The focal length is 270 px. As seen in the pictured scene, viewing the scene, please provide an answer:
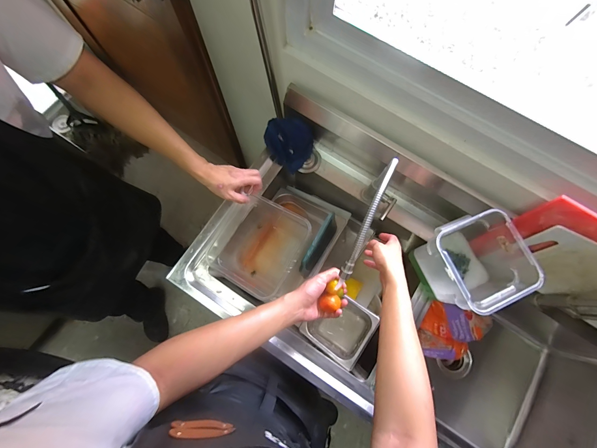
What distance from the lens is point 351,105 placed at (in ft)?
2.412

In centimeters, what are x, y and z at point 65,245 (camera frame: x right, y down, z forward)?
(-50.8, 4.7, 58.0)

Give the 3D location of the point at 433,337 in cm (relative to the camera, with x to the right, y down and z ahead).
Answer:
(40.1, 33.8, 79.7)

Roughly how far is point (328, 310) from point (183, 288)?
39.1 cm

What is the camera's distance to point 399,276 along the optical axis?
532 mm

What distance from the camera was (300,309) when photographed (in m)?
0.518

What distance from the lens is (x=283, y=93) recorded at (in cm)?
72.7

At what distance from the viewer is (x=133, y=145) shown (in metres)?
1.676

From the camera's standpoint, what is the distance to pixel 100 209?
0.616 m

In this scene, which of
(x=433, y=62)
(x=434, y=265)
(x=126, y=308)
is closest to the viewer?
(x=434, y=265)

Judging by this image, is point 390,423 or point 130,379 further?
point 390,423

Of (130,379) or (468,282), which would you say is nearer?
(130,379)

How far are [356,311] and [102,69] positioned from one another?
32.47 inches

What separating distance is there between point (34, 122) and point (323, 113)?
2.039 feet

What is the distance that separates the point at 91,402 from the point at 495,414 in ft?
3.666

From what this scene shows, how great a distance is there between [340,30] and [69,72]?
0.528 meters

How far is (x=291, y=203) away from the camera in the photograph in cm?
91.4

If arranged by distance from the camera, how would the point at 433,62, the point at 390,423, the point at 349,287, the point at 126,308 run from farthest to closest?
the point at 433,62 → the point at 126,308 → the point at 349,287 → the point at 390,423

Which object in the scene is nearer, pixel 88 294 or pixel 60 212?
pixel 60 212

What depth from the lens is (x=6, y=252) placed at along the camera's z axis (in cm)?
47.9

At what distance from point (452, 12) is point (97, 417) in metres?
2.955

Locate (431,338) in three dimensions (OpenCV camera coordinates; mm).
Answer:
(394, 341, 795)

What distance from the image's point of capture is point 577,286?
2.080ft
